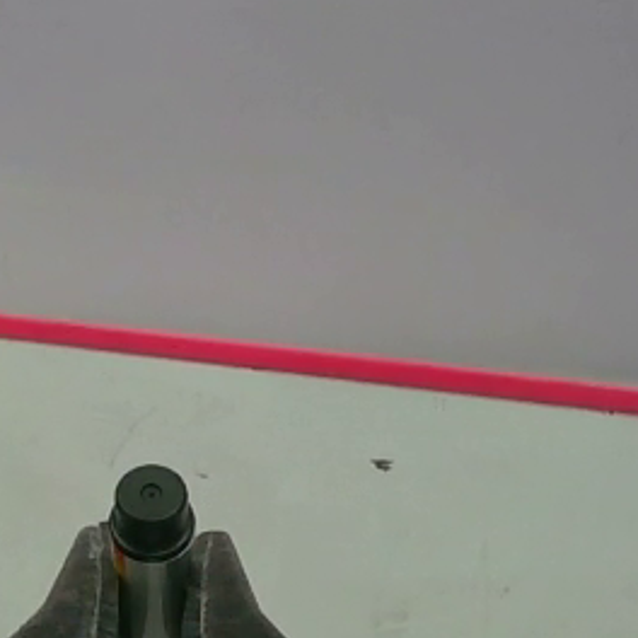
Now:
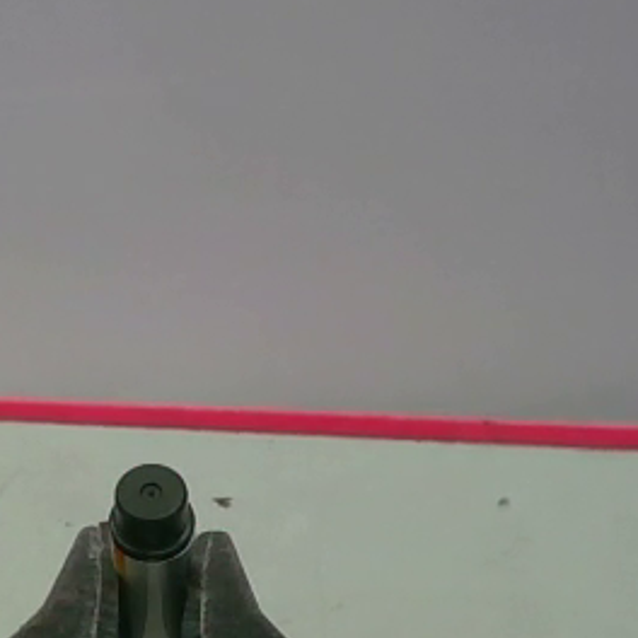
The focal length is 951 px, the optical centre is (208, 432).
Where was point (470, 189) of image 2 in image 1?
[574, 131]
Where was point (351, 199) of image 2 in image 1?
[446, 132]
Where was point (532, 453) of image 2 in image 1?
out of view
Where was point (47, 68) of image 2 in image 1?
out of view
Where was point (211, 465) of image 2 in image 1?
[369, 421]
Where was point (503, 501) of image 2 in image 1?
out of view
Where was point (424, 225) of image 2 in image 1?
[520, 166]
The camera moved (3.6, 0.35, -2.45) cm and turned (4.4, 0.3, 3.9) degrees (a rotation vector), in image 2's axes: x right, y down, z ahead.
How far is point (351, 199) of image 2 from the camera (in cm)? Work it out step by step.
Same point in image 1: (446, 132)
Lens distortion: small
Without the rotation = (446, 132) rotated by (-4.4, -0.3, -3.9) degrees = (418, 196)
Disparity in x = 418 - 351 = 67 px
Pixels from centre = 418 - 208 = 210 px
Depth = (focal length * move right - pixels from centre * move ahead) / disparity = (951 * 3.6 - 210 * (-2.45)) / 67 = (3423.6 - (-514.5)) / 67 = 3938.1 / 67 = 58.8 cm
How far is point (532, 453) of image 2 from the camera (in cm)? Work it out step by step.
Same point in image 1: out of view, so can't triangulate
Depth by eye ~ 23.4 cm
